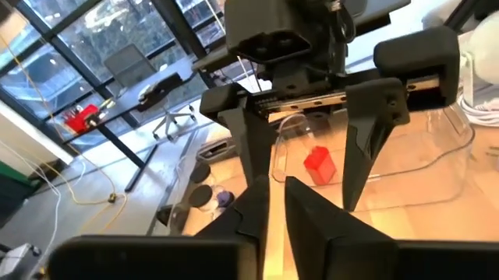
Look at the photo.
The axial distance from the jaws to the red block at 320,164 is 29.6 centimeters.
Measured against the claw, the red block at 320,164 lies right.
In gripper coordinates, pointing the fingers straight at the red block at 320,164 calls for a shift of 10.5 centimeters right and 12.6 centimeters down.
